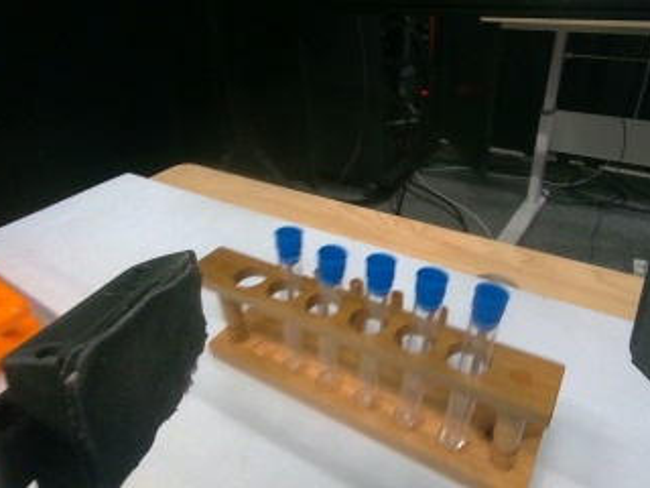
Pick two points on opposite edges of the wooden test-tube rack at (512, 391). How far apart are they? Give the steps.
True size: about 9.0 cm
Edges: (343, 420), (399, 293)
Size in pixels = sqrt((399 - 343)^2 + (420 - 293)^2) = 139 px
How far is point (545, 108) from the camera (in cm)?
154.0
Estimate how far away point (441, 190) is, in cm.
195.3
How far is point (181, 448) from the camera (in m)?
0.282
